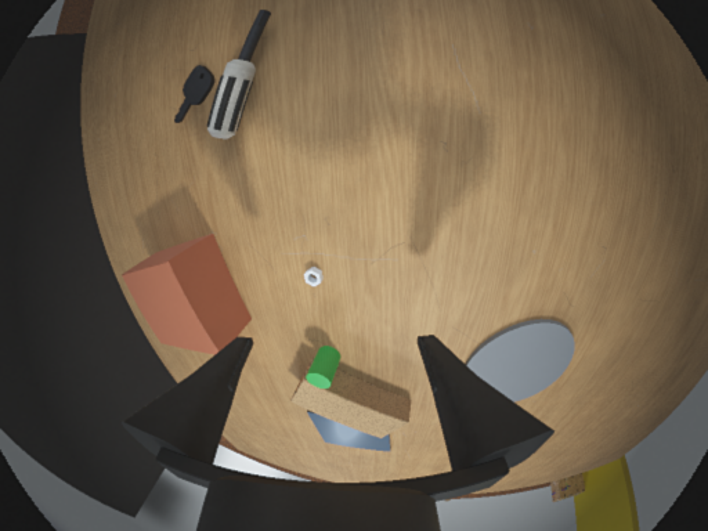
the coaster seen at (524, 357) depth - 13.9 cm.
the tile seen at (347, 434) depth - 23.9 cm.
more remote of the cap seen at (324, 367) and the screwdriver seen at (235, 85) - The cap.
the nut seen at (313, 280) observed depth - 15.0 cm.
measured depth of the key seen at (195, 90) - 10.4 cm.
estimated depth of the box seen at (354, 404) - 16.9 cm.
